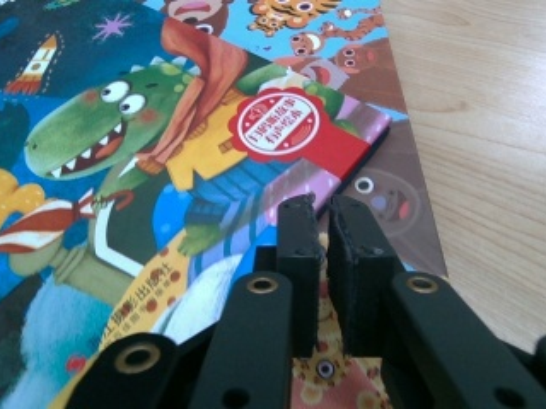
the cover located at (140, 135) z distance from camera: 5.7 in
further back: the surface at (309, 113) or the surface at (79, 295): The surface at (309, 113)
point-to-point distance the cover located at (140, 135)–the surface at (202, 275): 2.6 in
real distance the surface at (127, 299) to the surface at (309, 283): 2.6 in
